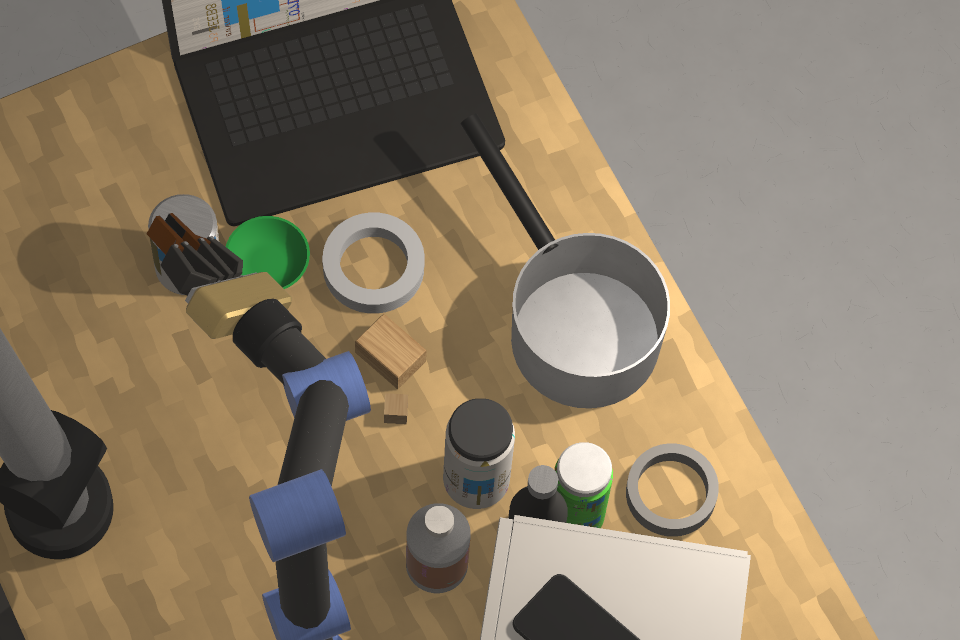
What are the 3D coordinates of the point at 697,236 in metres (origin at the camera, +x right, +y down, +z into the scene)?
(0.318, -0.122, 4.163)

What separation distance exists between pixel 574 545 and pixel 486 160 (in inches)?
19.57

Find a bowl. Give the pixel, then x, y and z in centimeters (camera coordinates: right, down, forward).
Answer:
(271, 248), at (-23.3, -8.0, 317.6)

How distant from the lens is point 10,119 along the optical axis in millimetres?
3236

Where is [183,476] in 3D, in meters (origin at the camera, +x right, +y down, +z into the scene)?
(-0.319, 0.169, 3.066)

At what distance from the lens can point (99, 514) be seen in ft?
9.871

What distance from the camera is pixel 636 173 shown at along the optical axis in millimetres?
4202

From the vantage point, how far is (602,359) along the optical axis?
3.134 m

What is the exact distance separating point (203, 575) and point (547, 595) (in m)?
0.426

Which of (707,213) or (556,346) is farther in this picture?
(707,213)

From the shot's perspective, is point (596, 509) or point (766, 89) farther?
point (766, 89)

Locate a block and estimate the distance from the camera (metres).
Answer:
[390, 351], 3.097 metres

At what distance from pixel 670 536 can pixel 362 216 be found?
497 millimetres

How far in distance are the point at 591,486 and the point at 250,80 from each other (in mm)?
670

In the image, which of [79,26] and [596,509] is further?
[79,26]

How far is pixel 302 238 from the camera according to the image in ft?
10.365

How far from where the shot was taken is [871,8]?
4.330 m

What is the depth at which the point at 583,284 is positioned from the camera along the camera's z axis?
3.170 m

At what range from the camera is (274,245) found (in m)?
3.177
